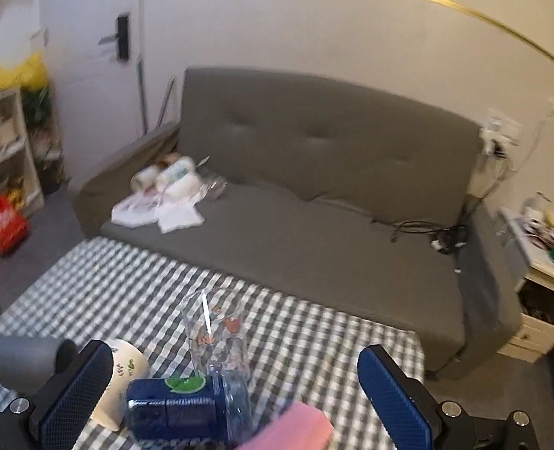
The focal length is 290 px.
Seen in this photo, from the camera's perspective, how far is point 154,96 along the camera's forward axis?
1249 mm

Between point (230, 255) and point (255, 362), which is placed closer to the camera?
point (255, 362)

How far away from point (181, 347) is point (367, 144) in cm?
88.4

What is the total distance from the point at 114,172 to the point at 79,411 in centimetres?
101.9

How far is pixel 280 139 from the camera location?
105.2cm

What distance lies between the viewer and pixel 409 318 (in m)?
0.67

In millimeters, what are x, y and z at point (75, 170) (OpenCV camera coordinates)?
(-1388, -432, 1700)

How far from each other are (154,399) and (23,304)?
1.010 ft

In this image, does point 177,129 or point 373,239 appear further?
point 177,129

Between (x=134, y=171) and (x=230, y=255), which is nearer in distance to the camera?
(x=230, y=255)

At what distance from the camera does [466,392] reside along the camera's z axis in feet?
2.49

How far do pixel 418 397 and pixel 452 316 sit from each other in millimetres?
778

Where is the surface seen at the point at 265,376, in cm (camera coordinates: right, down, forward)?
(-0.9, 16.7, 29.7)

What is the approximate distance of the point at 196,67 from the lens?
1066 mm

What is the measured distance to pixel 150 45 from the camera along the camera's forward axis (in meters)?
1.11

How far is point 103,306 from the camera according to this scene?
348mm

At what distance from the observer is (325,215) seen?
3.265 ft

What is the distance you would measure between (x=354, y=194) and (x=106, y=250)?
830 mm

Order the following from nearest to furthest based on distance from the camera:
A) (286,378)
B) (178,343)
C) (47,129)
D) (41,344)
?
(41,344)
(286,378)
(178,343)
(47,129)

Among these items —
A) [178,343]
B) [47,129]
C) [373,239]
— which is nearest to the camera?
[178,343]

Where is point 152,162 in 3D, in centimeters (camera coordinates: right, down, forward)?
(-49.0, -26.0, 109.4)

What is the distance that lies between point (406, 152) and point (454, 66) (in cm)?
40.9

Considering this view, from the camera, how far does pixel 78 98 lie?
137.8 centimetres
